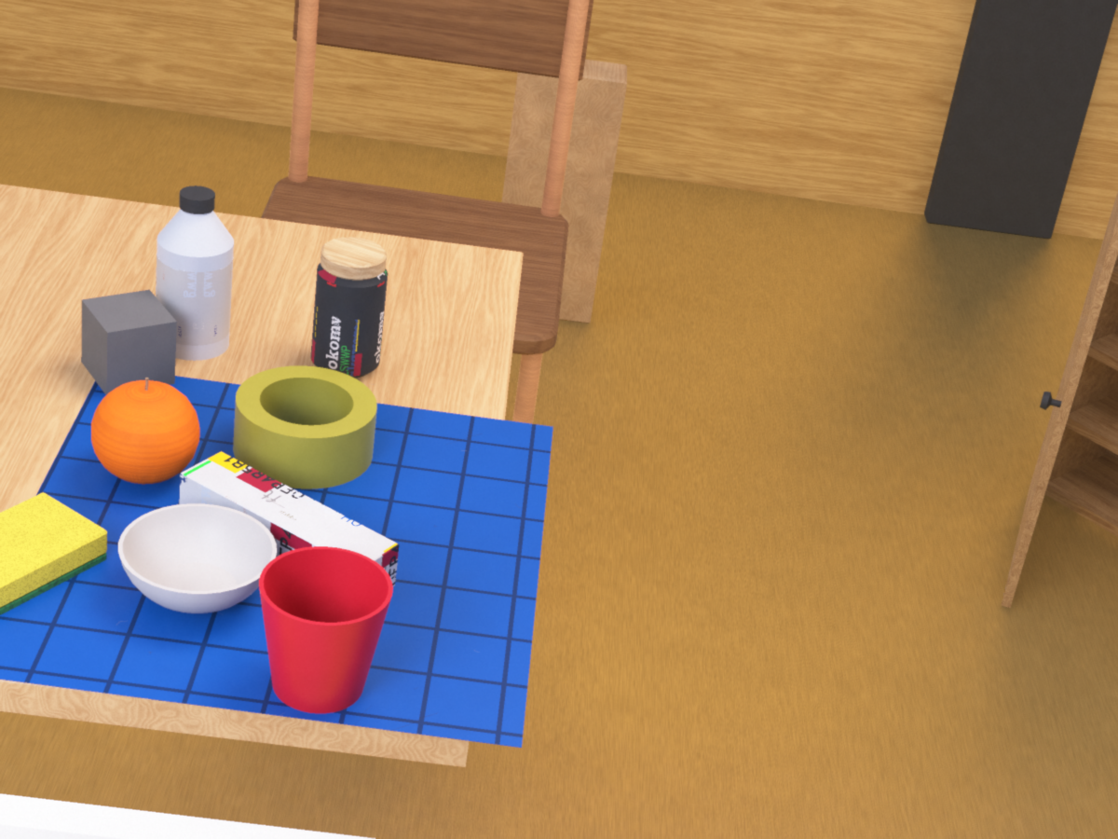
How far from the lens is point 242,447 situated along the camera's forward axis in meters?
1.566

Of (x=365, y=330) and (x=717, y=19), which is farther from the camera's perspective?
(x=717, y=19)

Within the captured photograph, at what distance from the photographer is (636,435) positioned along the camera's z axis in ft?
10.805

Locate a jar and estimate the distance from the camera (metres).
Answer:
(349,306), 1.675 metres

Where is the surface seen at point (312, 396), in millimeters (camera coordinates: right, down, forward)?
(-206, -19, 1625)

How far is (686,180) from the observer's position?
424.8 cm

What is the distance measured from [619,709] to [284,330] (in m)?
1.056

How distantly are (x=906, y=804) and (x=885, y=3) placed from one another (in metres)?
2.013

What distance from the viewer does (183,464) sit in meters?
1.520

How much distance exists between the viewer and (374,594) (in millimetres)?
1340

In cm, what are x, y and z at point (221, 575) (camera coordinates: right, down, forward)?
(-25.0, 11.5, 143.9)

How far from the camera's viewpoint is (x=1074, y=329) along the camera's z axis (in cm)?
386.5

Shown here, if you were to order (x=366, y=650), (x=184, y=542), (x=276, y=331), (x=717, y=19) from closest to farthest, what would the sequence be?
(x=366, y=650)
(x=184, y=542)
(x=276, y=331)
(x=717, y=19)

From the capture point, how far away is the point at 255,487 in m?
1.483

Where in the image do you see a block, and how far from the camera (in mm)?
(128, 339), 1625 mm

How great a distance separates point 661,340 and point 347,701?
2319 mm

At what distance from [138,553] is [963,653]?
1.729m

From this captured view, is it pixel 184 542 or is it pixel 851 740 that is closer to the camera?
pixel 184 542

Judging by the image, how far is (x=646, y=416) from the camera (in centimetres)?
335.4
